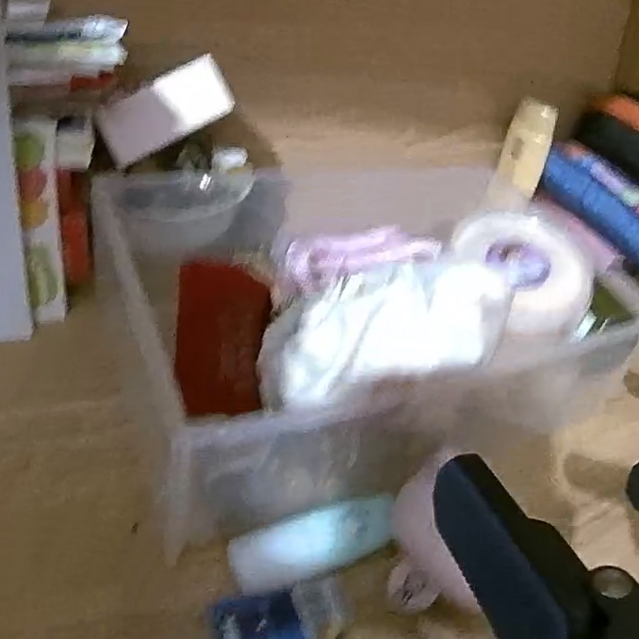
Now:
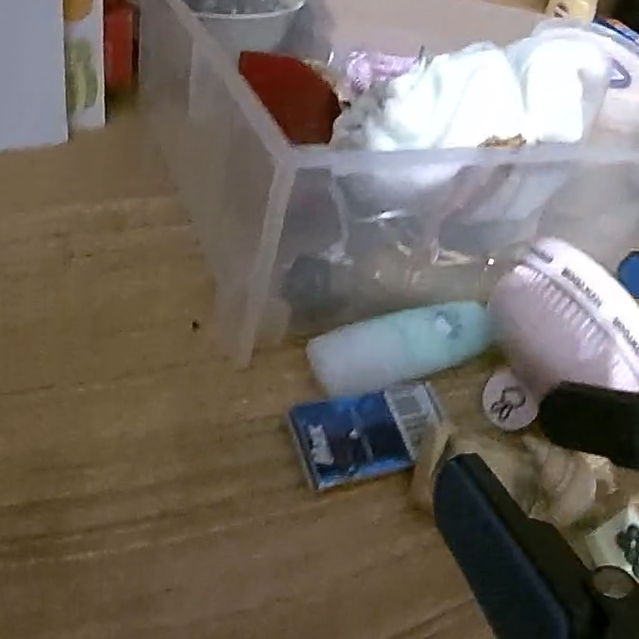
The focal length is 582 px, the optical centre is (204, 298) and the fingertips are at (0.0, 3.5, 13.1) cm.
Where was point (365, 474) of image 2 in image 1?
out of view
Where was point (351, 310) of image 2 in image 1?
[268, 514]
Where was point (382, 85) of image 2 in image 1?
[305, 302]
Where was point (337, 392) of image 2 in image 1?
[251, 588]
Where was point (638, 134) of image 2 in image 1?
[548, 334]
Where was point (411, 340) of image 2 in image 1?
[320, 540]
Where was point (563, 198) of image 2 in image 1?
[471, 403]
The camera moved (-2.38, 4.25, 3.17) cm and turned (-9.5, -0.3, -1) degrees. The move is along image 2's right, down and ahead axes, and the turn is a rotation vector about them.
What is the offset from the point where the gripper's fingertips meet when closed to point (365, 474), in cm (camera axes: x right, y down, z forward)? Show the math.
Same point in image 1: out of view, so can't triangulate
Estimated depth ≈ 15.1 cm
Right of the camera ≈ 4.4 cm
Down from the camera ≈ 4.9 cm
Offset = (right, down, depth) - fingertips = (4.4, 4.9, 15.1) - (0.0, 3.5, 13.1) = (4.4, 1.4, 2.0) cm
Would the fingertips close on that exact spot? no
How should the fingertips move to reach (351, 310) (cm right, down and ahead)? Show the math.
Same point in image 1: (268, 514)
Lens distortion: too large to triangulate
Estimated depth ≈ 18.5 cm
Right of the camera = (x - centre x) · depth / focal length = (351 - 204) · 18.5 / 582 = 4.7 cm
Down from the camera = (y - centre y) · depth / focal length = (310 - 298) · 18.5 / 582 = 0.4 cm
Offset = (right, down, depth) - fingertips = (4.7, 0.4, 18.5) - (0.0, 3.5, 13.1) = (4.7, -3.1, 5.4) cm
Would the fingertips close on that exact spot? no
